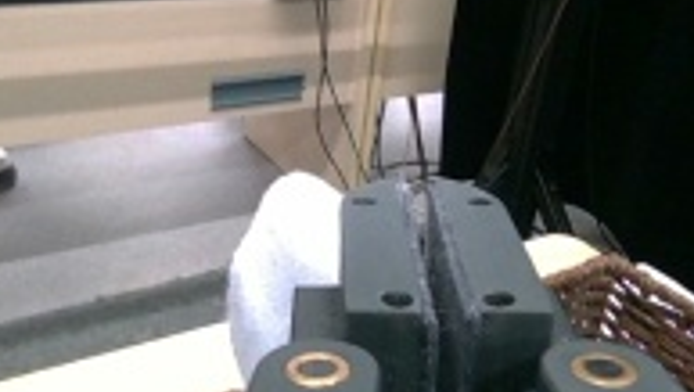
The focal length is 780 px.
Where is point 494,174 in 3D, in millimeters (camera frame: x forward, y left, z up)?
(1617, -303, 44)

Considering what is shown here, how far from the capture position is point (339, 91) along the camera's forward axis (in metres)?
1.733

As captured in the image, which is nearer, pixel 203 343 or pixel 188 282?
pixel 203 343

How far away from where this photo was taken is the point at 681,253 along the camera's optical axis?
4.953ft

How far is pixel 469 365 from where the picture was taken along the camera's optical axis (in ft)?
0.261

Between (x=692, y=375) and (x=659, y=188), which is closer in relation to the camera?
(x=692, y=375)

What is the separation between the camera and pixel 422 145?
6.356ft

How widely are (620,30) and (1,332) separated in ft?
4.334

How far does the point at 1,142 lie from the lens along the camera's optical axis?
139.2 cm

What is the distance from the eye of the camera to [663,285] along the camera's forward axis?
0.424m

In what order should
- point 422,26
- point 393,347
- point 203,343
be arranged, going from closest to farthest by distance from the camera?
point 393,347 → point 203,343 → point 422,26

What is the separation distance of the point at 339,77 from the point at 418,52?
0.685 ft

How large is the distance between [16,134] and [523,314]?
4.805 feet

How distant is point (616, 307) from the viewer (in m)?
0.449

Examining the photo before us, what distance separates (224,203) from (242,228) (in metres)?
0.124

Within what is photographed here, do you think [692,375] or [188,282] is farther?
[188,282]

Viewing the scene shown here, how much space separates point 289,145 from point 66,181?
56.6 centimetres

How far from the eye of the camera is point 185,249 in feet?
5.662

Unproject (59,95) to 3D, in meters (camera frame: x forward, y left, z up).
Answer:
(1.408, 0.522, 0.182)

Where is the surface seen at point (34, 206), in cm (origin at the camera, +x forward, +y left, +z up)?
(182.4, 73.7, -2.6)

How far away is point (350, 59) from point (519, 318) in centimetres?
166.0

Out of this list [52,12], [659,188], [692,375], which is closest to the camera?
[692,375]

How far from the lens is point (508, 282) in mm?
84
